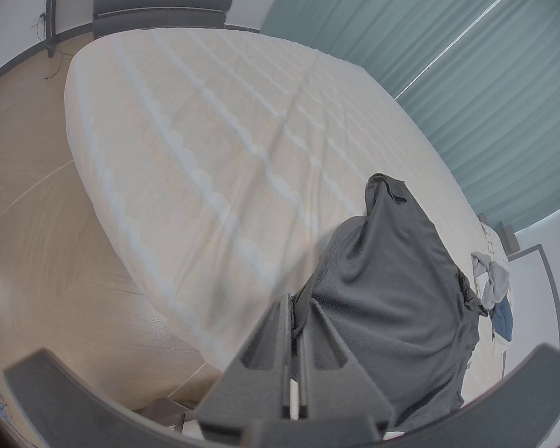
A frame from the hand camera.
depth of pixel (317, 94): 332 mm
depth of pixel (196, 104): 182 mm
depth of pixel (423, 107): 981 mm
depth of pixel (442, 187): 557 mm
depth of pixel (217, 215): 152 mm
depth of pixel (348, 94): 432 mm
